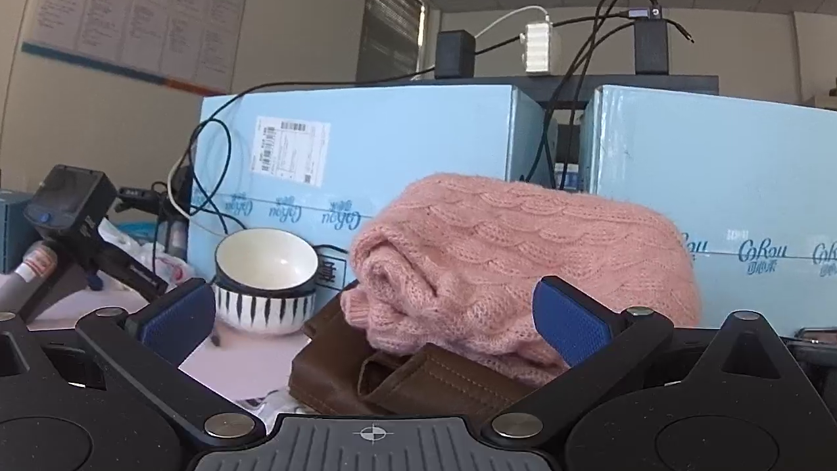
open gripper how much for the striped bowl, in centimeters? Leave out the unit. 10.8
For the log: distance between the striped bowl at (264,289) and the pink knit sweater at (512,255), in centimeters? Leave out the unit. 30.6
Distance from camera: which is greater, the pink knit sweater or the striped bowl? striped bowl
